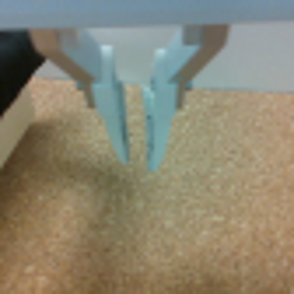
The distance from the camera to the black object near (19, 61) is 18.0 cm.
